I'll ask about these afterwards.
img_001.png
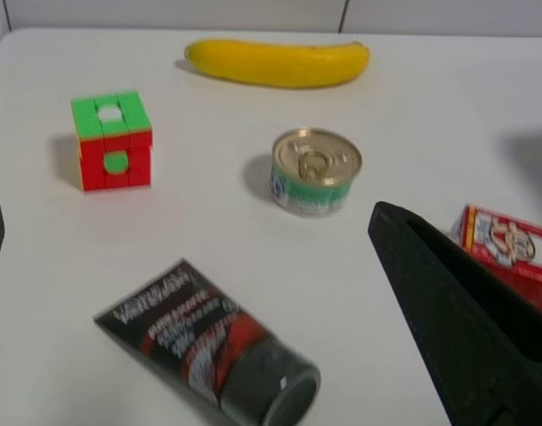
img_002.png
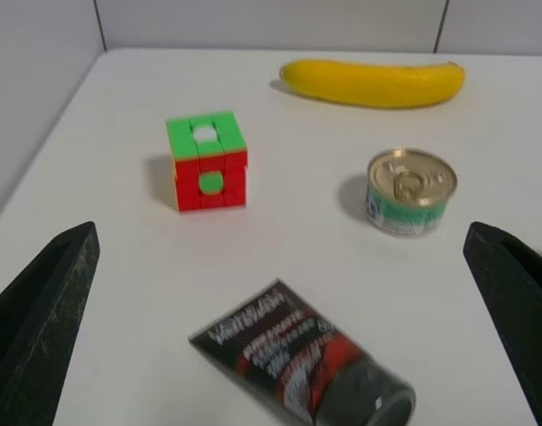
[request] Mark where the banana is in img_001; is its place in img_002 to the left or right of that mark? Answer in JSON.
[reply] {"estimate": "right"}
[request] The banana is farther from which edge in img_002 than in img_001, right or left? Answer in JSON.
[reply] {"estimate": "left"}
